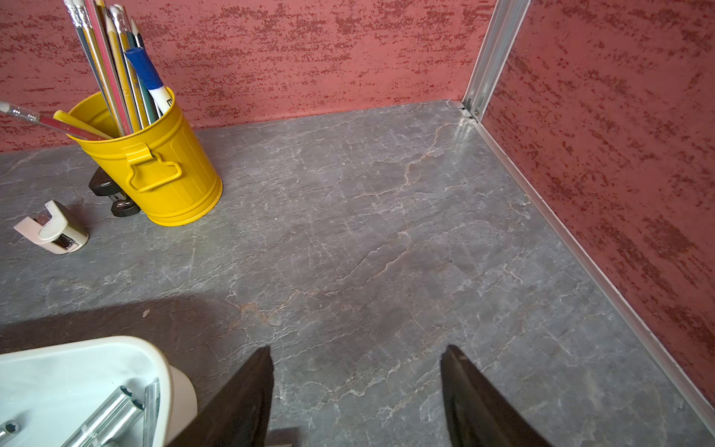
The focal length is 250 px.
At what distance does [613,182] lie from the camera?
294 millimetres

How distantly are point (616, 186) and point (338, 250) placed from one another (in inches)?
13.01

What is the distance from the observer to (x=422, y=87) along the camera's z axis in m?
0.47

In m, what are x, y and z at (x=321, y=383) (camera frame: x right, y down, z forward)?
(-0.026, 0.128, 0.210)

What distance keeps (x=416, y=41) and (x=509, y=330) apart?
0.40 m

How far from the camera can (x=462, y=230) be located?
29.7 cm

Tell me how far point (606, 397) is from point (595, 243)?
190 millimetres

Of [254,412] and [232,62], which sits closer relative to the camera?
[254,412]

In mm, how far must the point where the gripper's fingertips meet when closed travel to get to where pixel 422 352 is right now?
154

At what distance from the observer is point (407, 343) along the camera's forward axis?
8.96 inches

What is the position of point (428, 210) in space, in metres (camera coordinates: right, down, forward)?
(0.094, -0.010, 0.314)

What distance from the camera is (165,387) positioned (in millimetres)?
150

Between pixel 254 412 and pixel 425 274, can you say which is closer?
pixel 254 412

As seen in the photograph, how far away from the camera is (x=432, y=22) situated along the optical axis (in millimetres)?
388

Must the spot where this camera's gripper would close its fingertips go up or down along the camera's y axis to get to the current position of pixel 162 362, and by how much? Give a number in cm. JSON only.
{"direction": "down", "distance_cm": 3.4}

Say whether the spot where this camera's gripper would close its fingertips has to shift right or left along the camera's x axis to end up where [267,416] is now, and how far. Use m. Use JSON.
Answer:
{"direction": "left", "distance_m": 0.031}

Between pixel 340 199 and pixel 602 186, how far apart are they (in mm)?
322

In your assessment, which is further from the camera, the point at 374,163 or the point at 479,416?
the point at 374,163

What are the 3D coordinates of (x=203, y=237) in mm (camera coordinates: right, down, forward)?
(-173, 20, 291)

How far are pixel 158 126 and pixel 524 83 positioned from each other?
49.0 cm

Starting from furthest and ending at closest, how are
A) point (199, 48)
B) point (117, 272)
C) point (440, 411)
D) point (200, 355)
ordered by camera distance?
1. point (199, 48)
2. point (117, 272)
3. point (200, 355)
4. point (440, 411)

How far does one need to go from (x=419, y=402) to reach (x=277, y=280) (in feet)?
0.54

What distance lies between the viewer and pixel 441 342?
22.8 cm

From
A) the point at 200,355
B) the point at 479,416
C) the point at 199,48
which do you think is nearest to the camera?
the point at 479,416

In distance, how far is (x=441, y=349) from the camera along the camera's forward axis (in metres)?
0.22

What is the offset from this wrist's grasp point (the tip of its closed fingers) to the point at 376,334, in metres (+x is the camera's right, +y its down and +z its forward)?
(0.021, 0.049, 0.136)

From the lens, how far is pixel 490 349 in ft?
0.74
